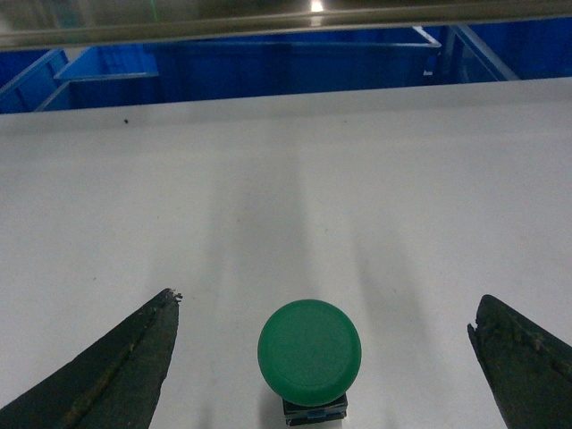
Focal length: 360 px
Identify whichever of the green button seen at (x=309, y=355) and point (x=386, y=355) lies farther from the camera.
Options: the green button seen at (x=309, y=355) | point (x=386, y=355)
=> point (x=386, y=355)
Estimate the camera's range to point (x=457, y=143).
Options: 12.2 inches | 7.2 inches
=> 12.2 inches
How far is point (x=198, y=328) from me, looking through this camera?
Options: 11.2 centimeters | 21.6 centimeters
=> 21.6 centimeters
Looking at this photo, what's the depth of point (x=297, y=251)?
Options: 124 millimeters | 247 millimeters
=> 247 millimeters
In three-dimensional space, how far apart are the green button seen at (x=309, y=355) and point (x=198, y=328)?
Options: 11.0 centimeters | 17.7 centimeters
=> 11.0 centimeters
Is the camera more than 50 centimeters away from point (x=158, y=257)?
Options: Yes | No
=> No
